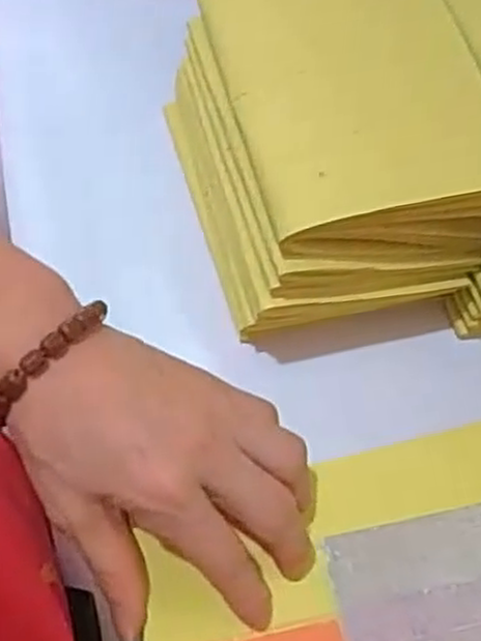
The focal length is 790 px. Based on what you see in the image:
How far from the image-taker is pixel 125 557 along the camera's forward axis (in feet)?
0.96

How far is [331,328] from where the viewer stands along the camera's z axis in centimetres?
44.0

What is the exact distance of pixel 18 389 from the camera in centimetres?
27.7

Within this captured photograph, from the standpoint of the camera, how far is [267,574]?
0.33 m

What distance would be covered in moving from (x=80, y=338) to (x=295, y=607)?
13.7 centimetres

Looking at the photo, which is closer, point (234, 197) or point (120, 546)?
point (120, 546)

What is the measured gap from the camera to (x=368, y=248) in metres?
0.37

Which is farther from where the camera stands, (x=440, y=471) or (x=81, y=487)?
(x=440, y=471)

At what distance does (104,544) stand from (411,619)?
0.418 ft

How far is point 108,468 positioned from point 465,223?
0.664 ft

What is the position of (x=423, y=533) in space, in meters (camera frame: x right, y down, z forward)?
(0.075, 0.087, 0.341)

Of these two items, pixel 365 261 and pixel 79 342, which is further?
pixel 365 261

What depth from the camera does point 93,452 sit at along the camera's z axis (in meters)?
0.28

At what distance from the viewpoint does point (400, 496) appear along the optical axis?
1.135 feet

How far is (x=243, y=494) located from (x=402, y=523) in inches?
3.46

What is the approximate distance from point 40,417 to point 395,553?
157 millimetres

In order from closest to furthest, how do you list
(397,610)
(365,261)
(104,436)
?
(104,436), (397,610), (365,261)

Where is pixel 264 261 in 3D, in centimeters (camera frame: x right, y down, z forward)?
(1.1, -2.8, 37.1)

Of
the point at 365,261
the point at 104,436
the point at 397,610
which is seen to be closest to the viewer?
the point at 104,436

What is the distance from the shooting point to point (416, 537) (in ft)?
1.12

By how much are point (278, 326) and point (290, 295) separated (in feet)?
0.20

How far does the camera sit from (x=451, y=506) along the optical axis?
1.133 ft

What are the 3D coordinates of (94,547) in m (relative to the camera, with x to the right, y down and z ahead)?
(-0.053, 0.082, 0.290)
